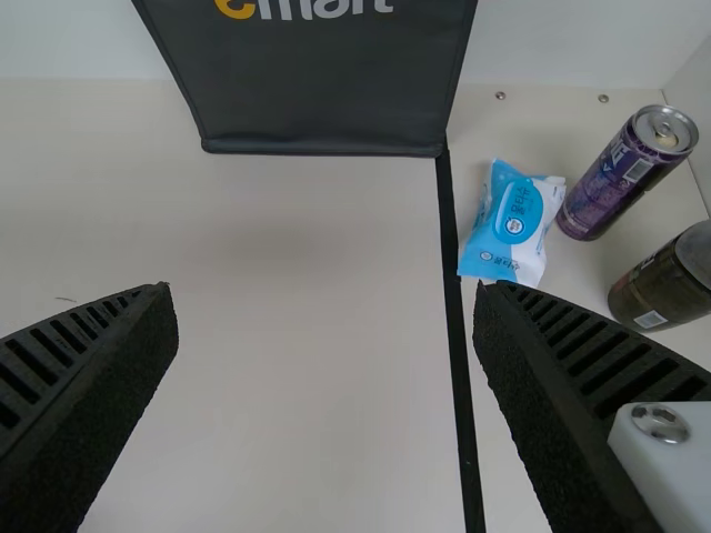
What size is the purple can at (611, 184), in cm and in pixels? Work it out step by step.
Real span ≈ 15.7 cm
Opposite edges: (564, 232), (682, 113)
Span in the image = √((682 - 564)² + (232 - 113)²) = 168 px
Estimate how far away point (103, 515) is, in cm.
37.6
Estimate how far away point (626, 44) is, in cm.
54.5
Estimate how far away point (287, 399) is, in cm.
42.0
